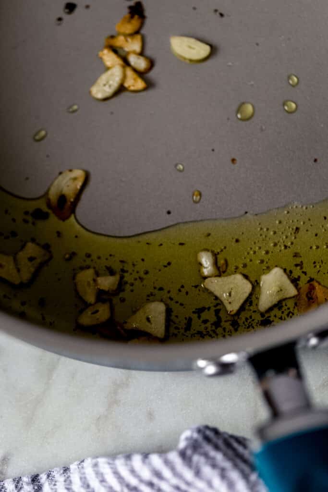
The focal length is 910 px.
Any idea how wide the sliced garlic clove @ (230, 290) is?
1.3 cm
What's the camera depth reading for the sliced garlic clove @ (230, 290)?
34.3 cm
